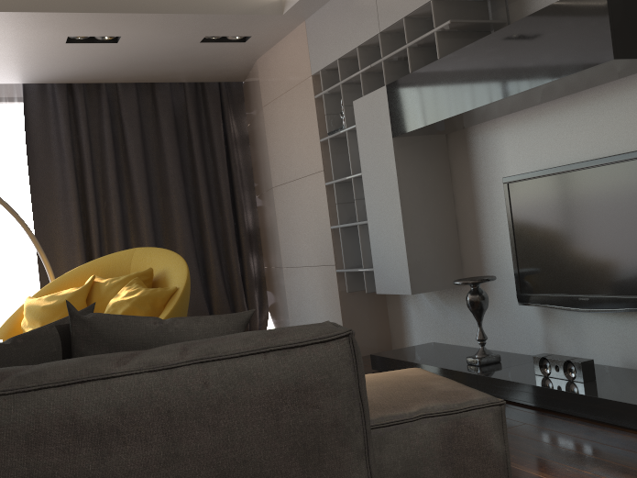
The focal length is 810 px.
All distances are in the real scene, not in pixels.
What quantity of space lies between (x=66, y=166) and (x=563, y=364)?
4.98m

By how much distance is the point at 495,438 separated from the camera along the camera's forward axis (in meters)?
2.23

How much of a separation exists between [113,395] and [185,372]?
0.51ft

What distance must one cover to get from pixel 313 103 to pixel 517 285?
2.38 meters

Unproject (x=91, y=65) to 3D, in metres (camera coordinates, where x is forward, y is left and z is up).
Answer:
(6.60, 1.80, 1.38)

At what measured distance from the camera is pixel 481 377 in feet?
13.3

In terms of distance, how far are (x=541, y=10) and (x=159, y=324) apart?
2.29 metres

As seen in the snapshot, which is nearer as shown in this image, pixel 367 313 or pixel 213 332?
pixel 213 332

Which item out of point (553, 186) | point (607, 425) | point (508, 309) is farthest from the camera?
point (508, 309)

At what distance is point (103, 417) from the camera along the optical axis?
1.73 meters

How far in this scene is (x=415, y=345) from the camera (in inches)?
225

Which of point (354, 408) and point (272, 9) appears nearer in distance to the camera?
point (354, 408)

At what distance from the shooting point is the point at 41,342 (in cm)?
207

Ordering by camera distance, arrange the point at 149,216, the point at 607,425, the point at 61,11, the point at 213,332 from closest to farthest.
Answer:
the point at 213,332, the point at 607,425, the point at 61,11, the point at 149,216

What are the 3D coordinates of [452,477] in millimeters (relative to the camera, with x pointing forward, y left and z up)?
(2189, -367, -655)

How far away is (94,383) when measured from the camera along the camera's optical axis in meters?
1.75

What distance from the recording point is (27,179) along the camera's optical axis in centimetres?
742

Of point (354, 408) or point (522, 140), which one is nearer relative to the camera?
point (354, 408)

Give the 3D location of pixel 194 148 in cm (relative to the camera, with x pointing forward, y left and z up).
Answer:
(773, 116, 86)

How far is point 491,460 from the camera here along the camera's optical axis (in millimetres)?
2226

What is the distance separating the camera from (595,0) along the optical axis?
10.3 ft

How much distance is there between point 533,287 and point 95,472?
2914 mm

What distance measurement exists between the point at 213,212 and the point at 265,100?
1445 millimetres
